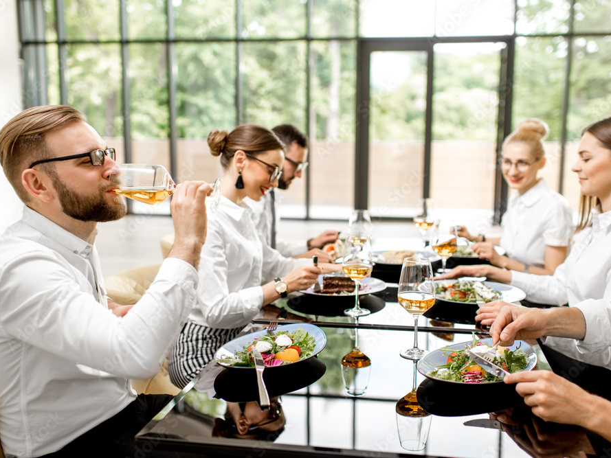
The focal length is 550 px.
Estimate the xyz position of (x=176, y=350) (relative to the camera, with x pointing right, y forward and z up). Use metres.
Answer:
(-0.49, 2.07, -0.46)

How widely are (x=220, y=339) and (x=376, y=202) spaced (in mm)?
6582

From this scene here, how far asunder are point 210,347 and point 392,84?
6625 mm

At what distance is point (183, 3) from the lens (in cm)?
810

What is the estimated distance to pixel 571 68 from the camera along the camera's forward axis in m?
7.50

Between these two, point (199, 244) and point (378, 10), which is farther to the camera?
point (378, 10)

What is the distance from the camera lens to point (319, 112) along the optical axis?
825cm

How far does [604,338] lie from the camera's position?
1549 millimetres

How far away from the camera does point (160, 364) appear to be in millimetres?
1223

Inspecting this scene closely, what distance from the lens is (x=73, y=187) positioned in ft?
4.50

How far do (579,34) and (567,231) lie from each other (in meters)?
5.63

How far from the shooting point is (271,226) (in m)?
3.22

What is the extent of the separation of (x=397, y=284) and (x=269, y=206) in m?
1.09

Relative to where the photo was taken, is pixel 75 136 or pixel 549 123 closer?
pixel 75 136

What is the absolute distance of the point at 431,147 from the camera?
811 cm

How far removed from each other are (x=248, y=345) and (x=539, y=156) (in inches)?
96.0

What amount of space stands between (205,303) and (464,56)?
6.86 metres

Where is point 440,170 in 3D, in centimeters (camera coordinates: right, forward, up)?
(204, 830, 89)

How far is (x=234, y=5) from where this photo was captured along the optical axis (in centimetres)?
798

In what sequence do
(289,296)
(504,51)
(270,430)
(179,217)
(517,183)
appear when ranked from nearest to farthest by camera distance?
1. (270,430)
2. (179,217)
3. (289,296)
4. (517,183)
5. (504,51)

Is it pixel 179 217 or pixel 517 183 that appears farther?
pixel 517 183

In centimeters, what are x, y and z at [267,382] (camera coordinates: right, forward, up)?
(-9, 128, -36)

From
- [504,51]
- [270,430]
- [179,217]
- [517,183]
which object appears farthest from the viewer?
[504,51]
